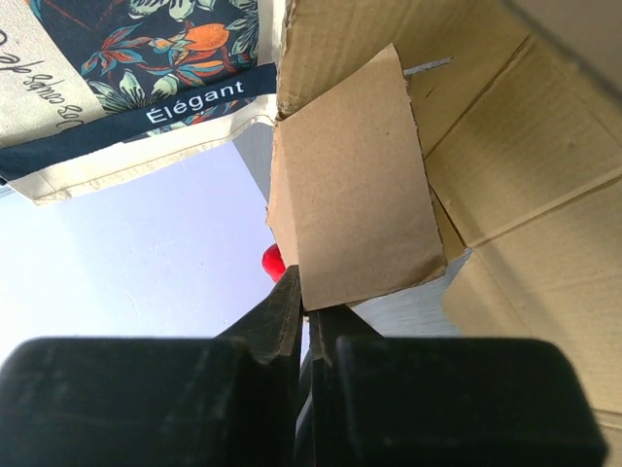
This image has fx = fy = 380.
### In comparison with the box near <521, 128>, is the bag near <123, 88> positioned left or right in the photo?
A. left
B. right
A

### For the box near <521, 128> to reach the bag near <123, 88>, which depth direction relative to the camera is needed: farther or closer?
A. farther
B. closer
A

